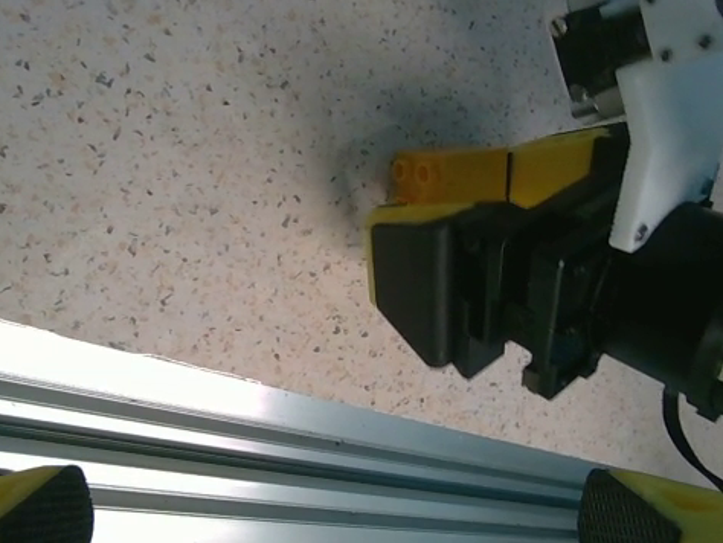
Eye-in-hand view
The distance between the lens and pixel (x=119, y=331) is 212 millimeters.
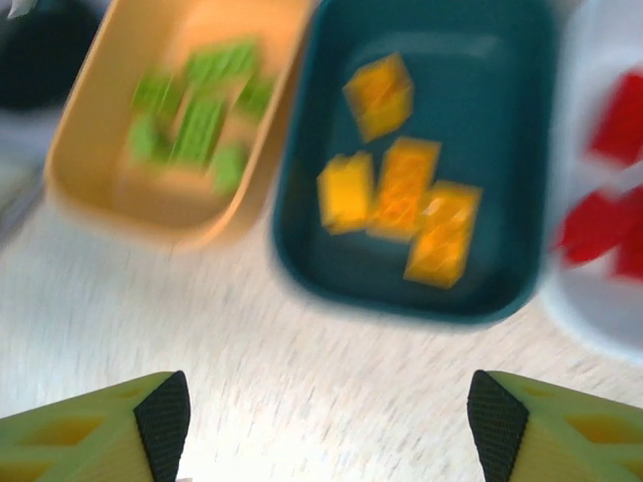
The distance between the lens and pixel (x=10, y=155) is 372 millimeters.
